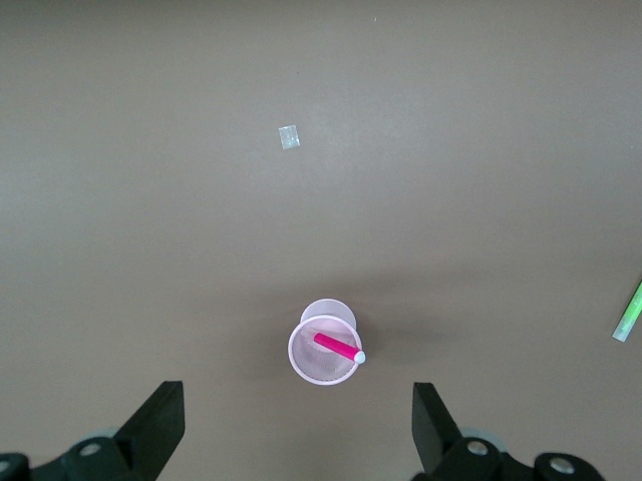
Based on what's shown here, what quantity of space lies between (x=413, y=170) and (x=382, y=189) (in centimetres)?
5.0

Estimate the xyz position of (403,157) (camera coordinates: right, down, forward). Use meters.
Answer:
(0.110, -0.120, 0.537)

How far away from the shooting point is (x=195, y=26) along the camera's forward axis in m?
0.530

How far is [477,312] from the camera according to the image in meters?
0.557

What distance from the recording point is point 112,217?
570 millimetres

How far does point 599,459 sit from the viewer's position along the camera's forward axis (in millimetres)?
574

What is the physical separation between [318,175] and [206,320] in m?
0.271

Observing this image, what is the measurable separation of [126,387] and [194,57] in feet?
1.651

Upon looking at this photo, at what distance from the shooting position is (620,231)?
1.747 feet

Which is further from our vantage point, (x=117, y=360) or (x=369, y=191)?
(x=117, y=360)

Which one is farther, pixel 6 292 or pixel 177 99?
pixel 6 292

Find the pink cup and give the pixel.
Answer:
(323, 353)

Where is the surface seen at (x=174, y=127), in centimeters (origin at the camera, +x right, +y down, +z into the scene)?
(-21.3, -16.6, 54.9)

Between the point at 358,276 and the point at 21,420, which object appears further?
the point at 21,420

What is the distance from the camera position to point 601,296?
544 millimetres

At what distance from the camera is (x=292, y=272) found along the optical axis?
22.25 inches

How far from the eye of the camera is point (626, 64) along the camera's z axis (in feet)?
1.663

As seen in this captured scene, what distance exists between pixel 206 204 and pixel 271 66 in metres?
0.213
